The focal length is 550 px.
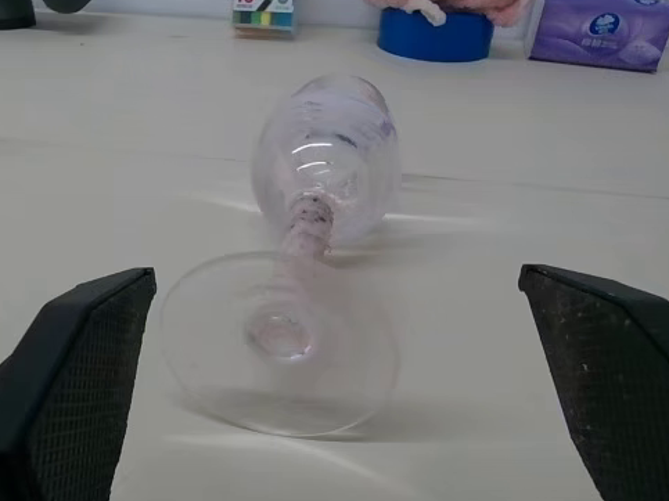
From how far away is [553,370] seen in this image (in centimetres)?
9.7

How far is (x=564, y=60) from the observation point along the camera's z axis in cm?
56.4

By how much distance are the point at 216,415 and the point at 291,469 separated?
29mm

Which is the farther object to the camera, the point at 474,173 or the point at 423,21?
the point at 423,21

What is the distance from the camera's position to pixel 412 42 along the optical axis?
539 mm

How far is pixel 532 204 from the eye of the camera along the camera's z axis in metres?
0.305

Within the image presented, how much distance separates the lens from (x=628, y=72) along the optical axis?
554mm

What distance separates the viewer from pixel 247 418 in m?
0.168

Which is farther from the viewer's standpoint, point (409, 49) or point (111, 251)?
point (409, 49)

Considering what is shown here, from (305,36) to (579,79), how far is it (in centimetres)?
28.2

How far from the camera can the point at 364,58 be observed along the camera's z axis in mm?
541

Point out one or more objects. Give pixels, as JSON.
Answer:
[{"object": "wine glass", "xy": [312, 249]}]

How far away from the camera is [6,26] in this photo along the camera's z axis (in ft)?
1.775

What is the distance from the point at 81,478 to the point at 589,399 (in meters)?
0.073

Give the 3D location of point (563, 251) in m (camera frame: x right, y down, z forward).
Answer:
(0.107, 0.000, 0.268)

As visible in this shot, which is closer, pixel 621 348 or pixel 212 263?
pixel 621 348

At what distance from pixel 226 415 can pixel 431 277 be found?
0.360 feet

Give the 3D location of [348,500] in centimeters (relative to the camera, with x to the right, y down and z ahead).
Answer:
(0.3, 6.8, 15.0)
